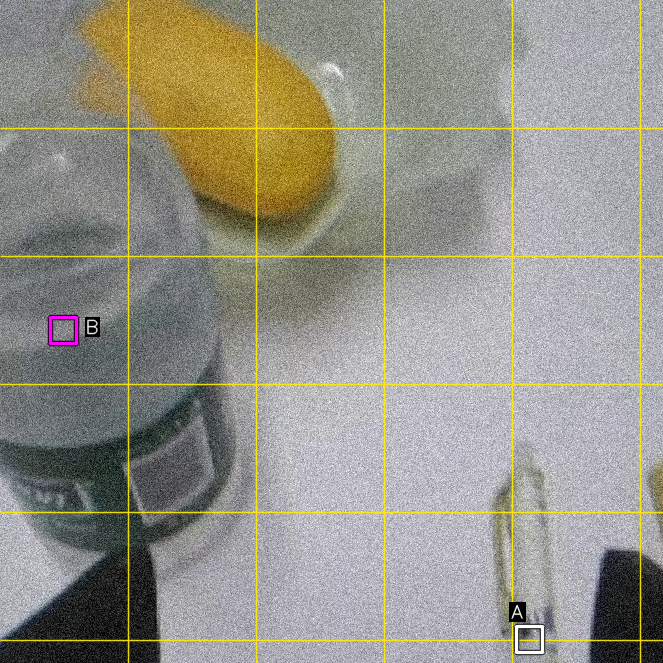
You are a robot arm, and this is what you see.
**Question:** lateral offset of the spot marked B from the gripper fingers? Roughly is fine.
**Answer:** left by 5 centimetres

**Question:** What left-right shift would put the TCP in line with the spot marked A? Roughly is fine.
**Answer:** right by 4 centimetres

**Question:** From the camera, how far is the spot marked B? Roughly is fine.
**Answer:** ~15 centimetres

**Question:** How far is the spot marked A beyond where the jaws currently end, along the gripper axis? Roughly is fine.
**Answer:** ~8 centimetres

